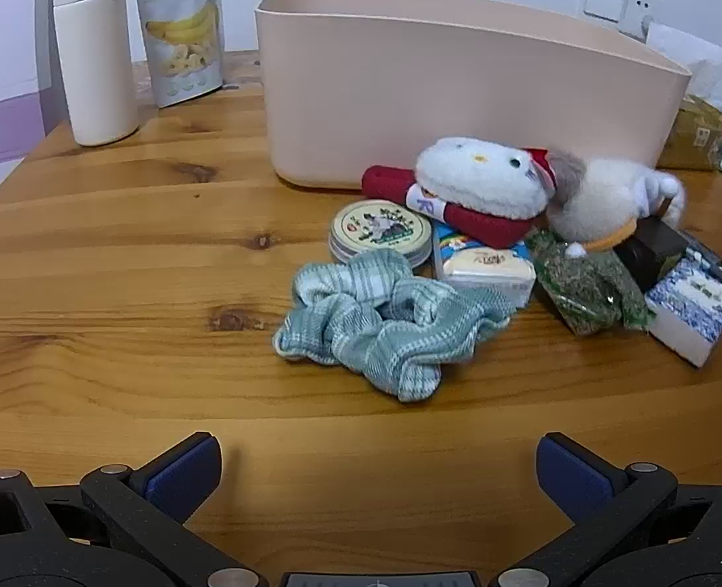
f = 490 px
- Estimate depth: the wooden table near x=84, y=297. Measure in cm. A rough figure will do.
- That's 23 cm.
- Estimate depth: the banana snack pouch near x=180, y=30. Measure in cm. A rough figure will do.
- Estimated at 42 cm.
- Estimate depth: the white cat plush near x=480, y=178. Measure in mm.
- Somewhere near 223 mm.
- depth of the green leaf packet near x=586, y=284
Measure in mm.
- Around 217 mm.
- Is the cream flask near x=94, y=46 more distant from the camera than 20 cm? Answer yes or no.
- yes
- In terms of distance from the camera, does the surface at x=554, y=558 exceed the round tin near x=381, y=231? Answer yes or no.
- no
